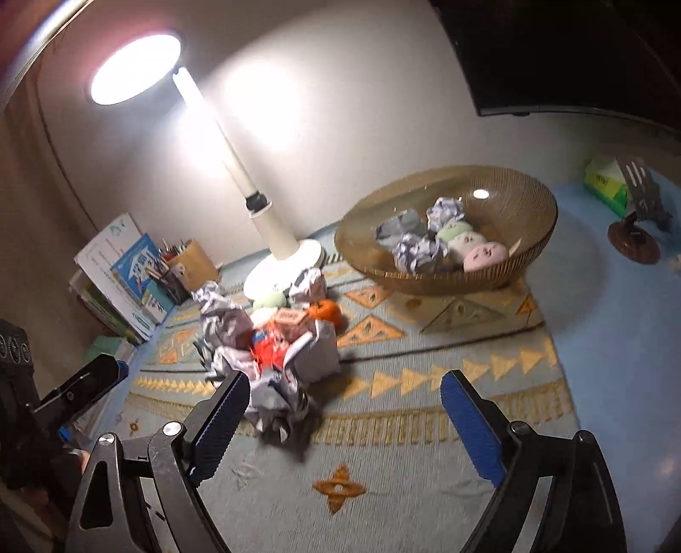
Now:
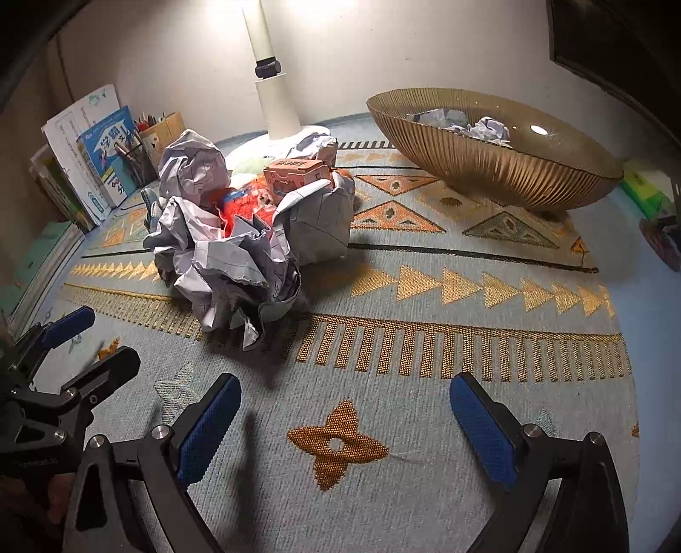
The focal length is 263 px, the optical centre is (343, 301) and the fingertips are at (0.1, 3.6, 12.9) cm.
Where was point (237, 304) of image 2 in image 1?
[273, 418]
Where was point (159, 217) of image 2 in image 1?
[211, 361]
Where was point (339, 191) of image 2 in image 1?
[320, 339]
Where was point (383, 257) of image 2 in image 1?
[363, 368]
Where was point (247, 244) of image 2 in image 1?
[273, 383]
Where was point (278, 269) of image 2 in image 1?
[293, 395]
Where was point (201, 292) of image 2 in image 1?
[252, 412]
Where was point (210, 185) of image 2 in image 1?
[240, 331]
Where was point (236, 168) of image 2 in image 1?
[254, 302]
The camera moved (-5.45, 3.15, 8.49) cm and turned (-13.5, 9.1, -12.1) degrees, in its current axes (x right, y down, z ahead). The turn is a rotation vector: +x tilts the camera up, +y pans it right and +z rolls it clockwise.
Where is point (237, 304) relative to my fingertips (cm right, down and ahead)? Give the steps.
In image 1: (273, 418)
Lens distortion: too large to triangulate
Depth by eye ≈ 11.9 cm
Right of the camera ≈ -5.1 cm
Down from the camera ≈ 0.1 cm
From the fingertips = (right, down, depth) − fingertips = (-5.1, 0.1, 11.9) − (0.1, 3.6, 12.9) = (-5.2, -3.5, -1.0) cm
Between the fingers? no
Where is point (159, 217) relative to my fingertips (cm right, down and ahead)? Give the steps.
In image 1: (211, 361)
Lens distortion: too large to triangulate
Depth by eye ≈ 15.6 cm
Right of the camera ≈ -14.0 cm
Down from the camera ≈ -6.5 cm
From the fingertips = (right, down, depth) − fingertips = (-14.0, -6.5, 15.6) − (0.1, 3.6, 12.9) = (-14.1, -10.1, 2.7) cm
Between the fingers? no
